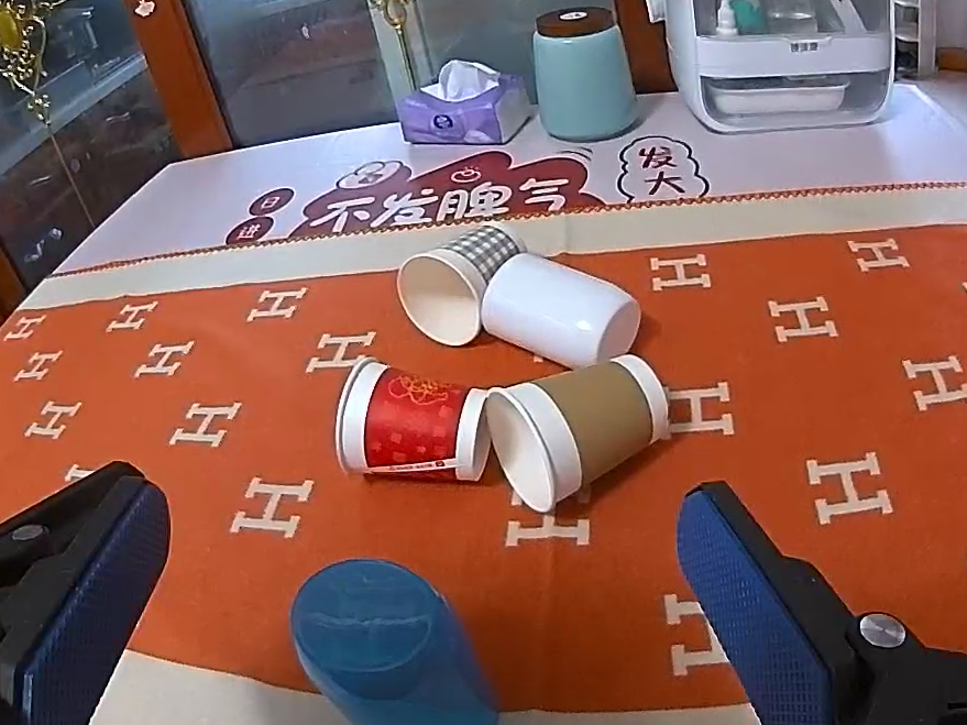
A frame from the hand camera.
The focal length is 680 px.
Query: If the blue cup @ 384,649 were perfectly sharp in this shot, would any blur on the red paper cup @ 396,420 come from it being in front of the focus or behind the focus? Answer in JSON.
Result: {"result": "behind the focus"}
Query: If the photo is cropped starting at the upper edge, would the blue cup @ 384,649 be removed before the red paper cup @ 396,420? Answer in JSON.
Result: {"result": "no"}
